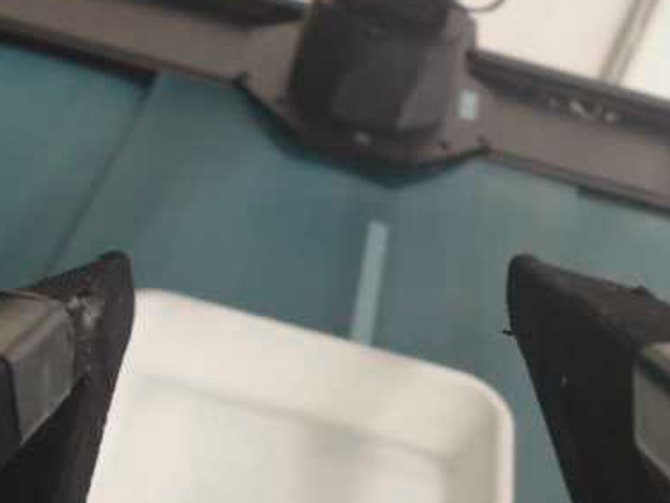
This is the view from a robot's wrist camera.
(1) Of the two, the spot at (473, 55) and the spot at (41, 265), which is closest to the camera?
Solution: spot at (41, 265)
(2) How far into the scene is the spot at (459, 47), counting from the camera? Use inches. Leave out the unit.
Solution: 33
(3) What is the depth value of the spot at (564, 82)? Use inches. Leave out the unit.
Solution: 40
(4) The spot at (233, 391) from the spot at (41, 265), distance? Use inches. Leave out the unit.
Solution: 6
(5) What distance separates the spot at (441, 400) from the camera? Use inches. Leave out the unit.
Solution: 25
(6) At what distance from the camera does the spot at (233, 391) appear? Use inches. Leave out the unit.
Solution: 25
(7) i need the depth for the spot at (393, 489)
Use inches. Leave out the unit.
Solution: 24
